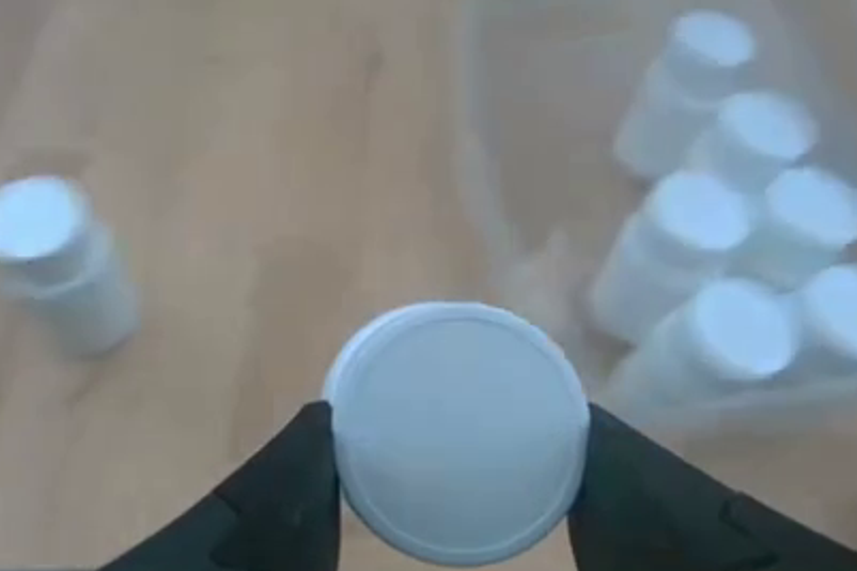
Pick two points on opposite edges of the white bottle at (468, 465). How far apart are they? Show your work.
True size ≈ 3.5 cm
Edge pixels: (437, 303), (487, 563)
Size in pixels = √((487 − 437)² + (563 − 303)²) = 265 px
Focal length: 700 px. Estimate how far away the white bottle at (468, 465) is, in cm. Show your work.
Depth = focal length × true size / size in pixels = 700 × 3.5 / 265 = 9.2 cm
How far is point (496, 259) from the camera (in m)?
0.320
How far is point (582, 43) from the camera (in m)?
0.394
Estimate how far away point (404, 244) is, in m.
0.321
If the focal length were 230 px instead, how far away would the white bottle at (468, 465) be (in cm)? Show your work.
Depth = focal length × true size / size in pixels = 230 × 3.5 / 265 = 3.0 cm
